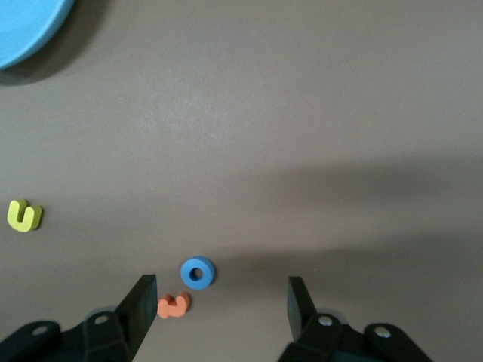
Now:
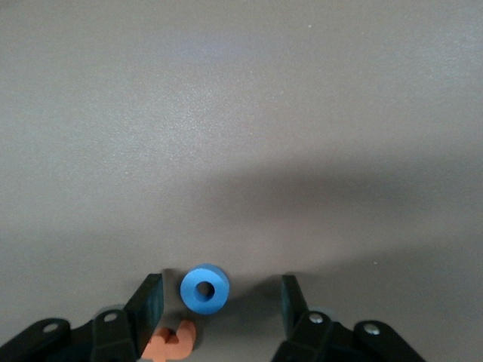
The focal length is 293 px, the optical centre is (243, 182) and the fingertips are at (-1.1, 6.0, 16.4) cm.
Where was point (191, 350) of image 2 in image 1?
[185, 311]
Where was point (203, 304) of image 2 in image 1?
[195, 282]
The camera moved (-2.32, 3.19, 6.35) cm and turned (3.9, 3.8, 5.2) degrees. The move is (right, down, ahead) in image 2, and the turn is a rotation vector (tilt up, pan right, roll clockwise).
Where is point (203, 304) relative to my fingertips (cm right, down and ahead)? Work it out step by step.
Match in image 1: (195, 282)
Lens distortion: small
With the camera's turn undone = (195, 282) rotated by (-3.9, -3.8, -5.2) degrees = (184, 311)
Parallax in x = 184 − 203 = -19 px
Pixels from centre = 184 − 243 = -59 px
Depth = (focal length × move right − pixels from centre × move ahead) / parallax = (293 × (-2.32) − (-59) × 6.35) / (-19) = (-679.76 − (-374.65)) / (-19) = -305.11 / (-19) = 16.1 cm
Right of the camera = (x − centre x) × depth / focal length = (203 − 243) × 16.1 / 293 = -2.2 cm
Down from the camera = (y − centre y) × depth / focal length = (304 − 182) × 16.1 / 293 = 6.7 cm
Offset = (right, down, depth) − fingertips = (-2.2, 6.7, 16.1) − (-1.1, 6.0, 16.4) = (-1.1, 0.7, -0.3) cm
Is that point where the fingertips would close? yes
